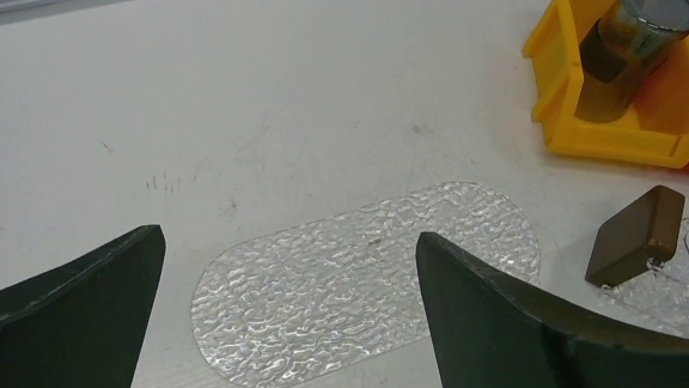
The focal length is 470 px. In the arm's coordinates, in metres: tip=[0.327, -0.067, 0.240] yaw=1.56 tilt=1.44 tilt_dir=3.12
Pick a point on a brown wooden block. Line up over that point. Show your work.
Brown wooden block: pixel (642, 234)
Spot straight below the gripper: (284, 371)
Gap right in the image ≈ 0.249 m
Gap up in the image ≈ 0.083 m
Image right, in the arm's axes = (cos(yaw), sin(yaw)) = (cos(1.56), sin(1.56)) = (0.011, 1.000)
Image up, in the arm's axes = (-sin(yaw), cos(yaw)) = (-1.000, 0.011)
Move = gap right * image right + gap up * image up = 0.249 * (0.011, 1.000) + 0.083 * (-1.000, 0.011) = (-0.080, 0.250) m
New position = tip + move = (0.327, -0.067) + (-0.080, 0.250) = (0.247, 0.183) m
Length of the move = sqrt((-0.080)^2 + 0.250^2) = 0.262 m
Lined up before the move (within 0.02 m)? 0.262 >= 0.02, so no
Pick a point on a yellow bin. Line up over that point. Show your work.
Yellow bin: pixel (650, 135)
Spot straight below the gripper: (284, 371)
Gap right in the image ≈ 0.312 m
Gap up in the image ≈ 0.189 m
Image right, in the arm's axes = (cos(yaw), sin(yaw)) = (cos(1.56), sin(1.56)) = (0.011, 1.000)
Image up, in the arm's axes = (-sin(yaw), cos(yaw)) = (-1.000, 0.011)
Move = gap right * image right + gap up * image up = 0.312 * (0.011, 1.000) + 0.189 * (-1.000, 0.011) = (-0.186, 0.314) m
New position = tip + move = (0.327, -0.067) + (-0.186, 0.314) = (0.141, 0.247) m
Length of the move = sqrt((-0.186)^2 + 0.314^2) = 0.365 m
Lined up before the move (within 0.02 m)? 0.365 >= 0.02, so no
